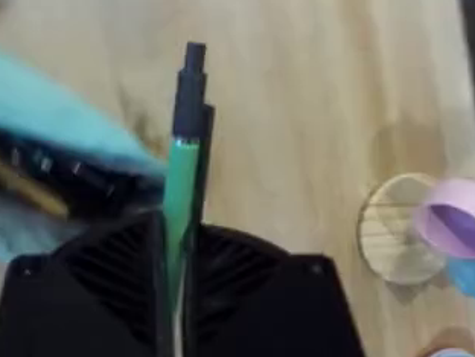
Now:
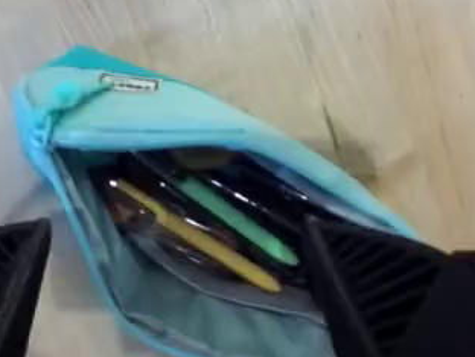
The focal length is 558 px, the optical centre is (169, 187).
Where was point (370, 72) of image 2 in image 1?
[157, 60]
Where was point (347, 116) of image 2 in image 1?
[137, 93]
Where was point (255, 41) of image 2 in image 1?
[66, 22]
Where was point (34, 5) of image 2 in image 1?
out of view
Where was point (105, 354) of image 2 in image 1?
out of view
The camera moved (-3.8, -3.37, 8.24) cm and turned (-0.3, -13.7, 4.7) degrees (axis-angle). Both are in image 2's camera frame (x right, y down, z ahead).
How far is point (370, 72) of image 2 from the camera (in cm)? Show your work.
Same point in image 1: (157, 60)
Lens distortion: small
With the camera's turn undone = (157, 60) rotated by (0.3, 13.7, -4.7) degrees = (281, 50)
Shift in x = 281 - 370 = -89 px
Pixels from centre = 281 - 169 = 112 px
Depth = (focal length * move right - pixels from centre * move ahead) / shift = (558 * (-3.8) - 112 * 8.24) / (-89) = (-2120.4 - 922.88) / (-89) = -3043.28 / (-89) = 34.2 cm
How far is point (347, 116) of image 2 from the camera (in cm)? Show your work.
Same point in image 1: (137, 93)
Lens distortion: small
With the camera's turn undone = (137, 93) rotated by (0.3, 13.7, -4.7) degrees = (264, 86)
Shift in x = 264 - 347 = -83 px
Pixels from centre = 264 - 169 = 95 px
Depth = (focal length * move right - pixels from centre * move ahead) / shift = (558 * (-3.8) - 95 * 8.24) / (-83) = (-2120.4 - 782.8) / (-83) = -2903.2 / (-83) = 35.0 cm
